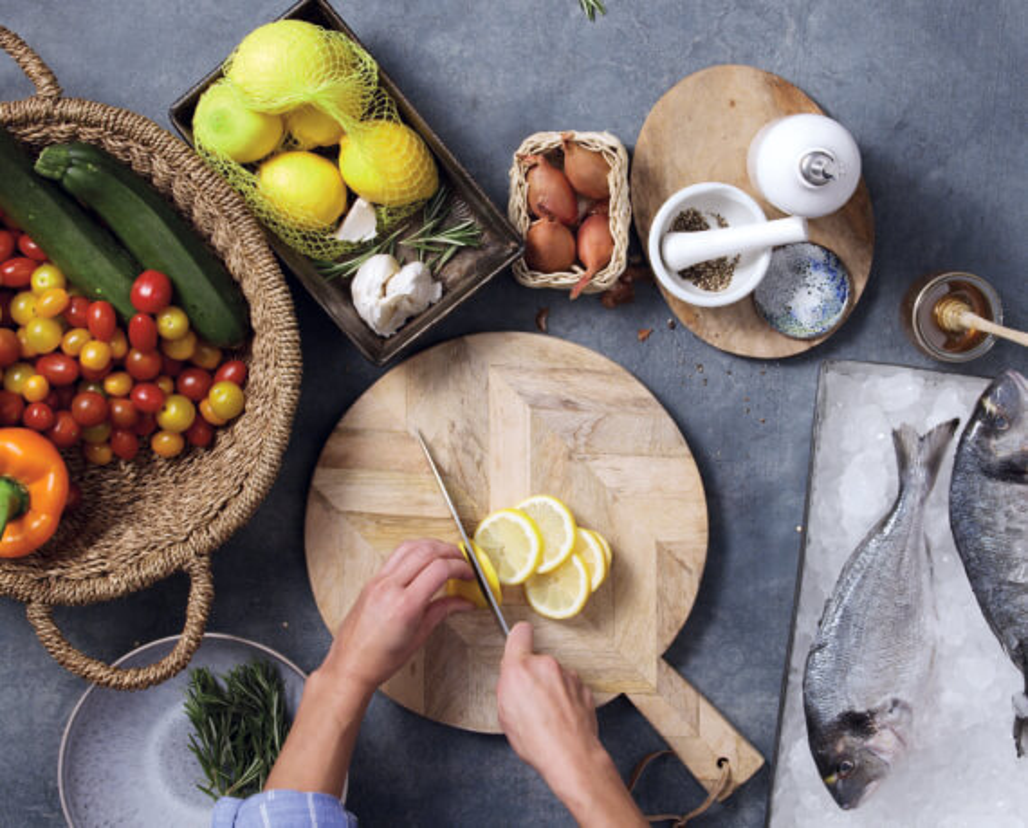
<question>Along the viewing direction, how far away is the white mortar and pestle at pixel 716,242?</question>
<answer>Along the camera's viewing axis, the white mortar and pestle at pixel 716,242 is 115.9 cm out.</answer>
<question>Along the viewing direction, how far away is the small woven basket at pixel 615,206?</question>
<answer>Along the camera's viewing axis, the small woven basket at pixel 615,206 is 117.0 cm out.</answer>
<question>Along the viewing direction, how far away is the green zucchini at pixel 154,237?</question>
<answer>Along the camera's viewing axis, the green zucchini at pixel 154,237 is 112.2 cm out.</answer>
<question>Along the viewing direction, how far away is the mesh bag of lemons at pixel 312,139?</question>
<answer>Along the camera's viewing axis, the mesh bag of lemons at pixel 312,139 is 114.2 cm out.</answer>
<question>Along the viewing direction, how far away is the rosemary sprig at pixel 237,727?</question>
<answer>Along the camera's viewing axis, the rosemary sprig at pixel 237,727 is 119.3 cm out.</answer>
